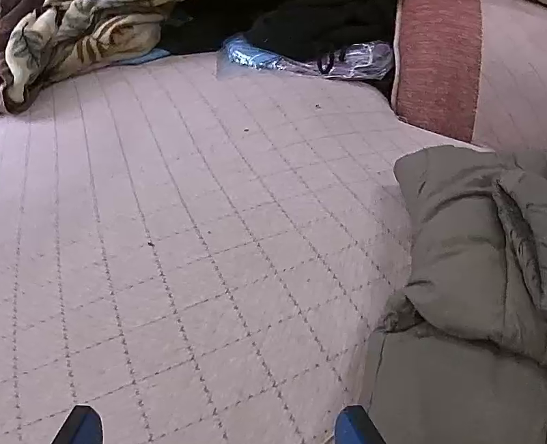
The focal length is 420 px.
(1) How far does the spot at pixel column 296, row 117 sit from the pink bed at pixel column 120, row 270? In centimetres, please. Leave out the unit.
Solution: 27.2
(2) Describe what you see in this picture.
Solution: A pale pinkish quilted surface with a diamond stitching pattern, probably a bed, fills most of the view. A padded grey-green item that looks like a jacket lies on the right, with a red and pale cushion-like object behind it. Patterned fabric, dark cloth and something in shiny clear plastic are along the back, and two dark blue gripper tips show at the bottom edge.
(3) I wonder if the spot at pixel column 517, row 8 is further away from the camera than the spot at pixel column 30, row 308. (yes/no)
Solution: Yes
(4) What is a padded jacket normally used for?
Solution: Keeping a person warm.
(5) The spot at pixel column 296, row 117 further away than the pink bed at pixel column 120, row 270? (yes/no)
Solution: Yes
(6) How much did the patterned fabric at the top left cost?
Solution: I can't tell its price from the photo.
